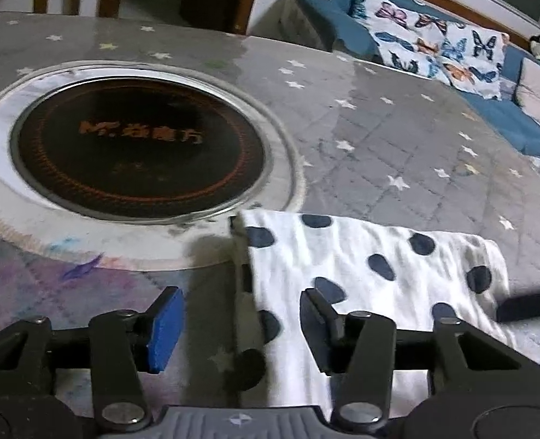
The grey star-patterned table at column 404, row 142 is at a depth of 47 centimeters.
The camera sees the round black cooktop at column 141, row 147 at a depth of 33 centimeters.
The estimated depth of pixel column 231, row 165 from the camera is 35 centimeters.
The range from the camera to pixel column 280, row 34 is 207 centimeters.
Pixel column 97, row 343 and pixel column 197, row 353 differ in depth, and the closer of them is pixel column 97, row 343.
The distance between the lens and pixel column 83, row 227 is 25 centimeters.
When pixel column 172, row 181 and pixel column 16, row 260 are compared by distance to the camera, the closer is pixel column 16, row 260.
